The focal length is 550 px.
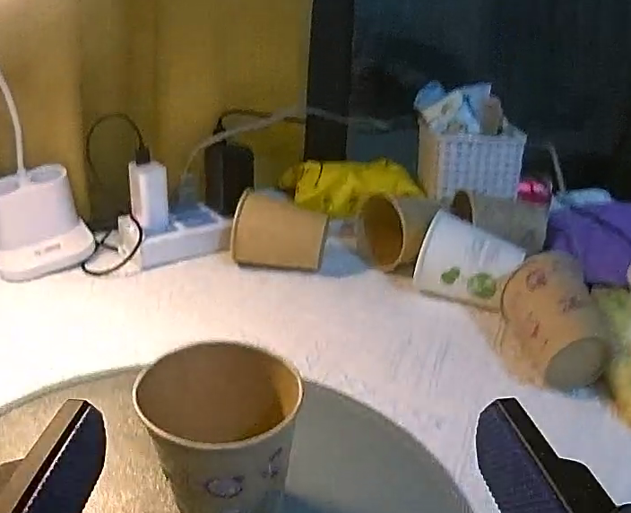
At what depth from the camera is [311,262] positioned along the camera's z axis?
1.614 ft

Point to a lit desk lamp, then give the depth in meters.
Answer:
(30, 223), 0.487 meters

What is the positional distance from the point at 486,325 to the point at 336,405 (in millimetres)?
158

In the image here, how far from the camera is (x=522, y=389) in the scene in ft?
1.177

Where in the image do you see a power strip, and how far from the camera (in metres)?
(177, 237), 0.508 metres

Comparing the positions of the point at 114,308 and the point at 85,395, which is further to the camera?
the point at 114,308

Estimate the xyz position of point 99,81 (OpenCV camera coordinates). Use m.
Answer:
(-0.209, -0.172, 0.494)

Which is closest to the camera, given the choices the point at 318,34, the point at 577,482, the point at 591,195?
the point at 577,482

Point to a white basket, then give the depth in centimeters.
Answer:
(473,160), 53.1 centimeters

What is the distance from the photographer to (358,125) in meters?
0.644

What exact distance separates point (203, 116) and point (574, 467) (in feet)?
1.649

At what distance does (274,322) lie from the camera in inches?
16.96

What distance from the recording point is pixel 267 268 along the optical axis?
0.510 metres

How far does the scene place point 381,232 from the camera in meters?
0.526

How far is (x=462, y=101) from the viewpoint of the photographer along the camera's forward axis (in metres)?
0.539

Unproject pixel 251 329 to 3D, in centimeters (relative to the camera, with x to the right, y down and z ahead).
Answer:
(-4.9, 5.6, 42.0)

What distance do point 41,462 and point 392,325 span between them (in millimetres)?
363

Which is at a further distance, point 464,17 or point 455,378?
point 464,17

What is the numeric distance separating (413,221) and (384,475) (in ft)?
0.813

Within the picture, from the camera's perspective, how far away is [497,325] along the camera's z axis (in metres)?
0.431
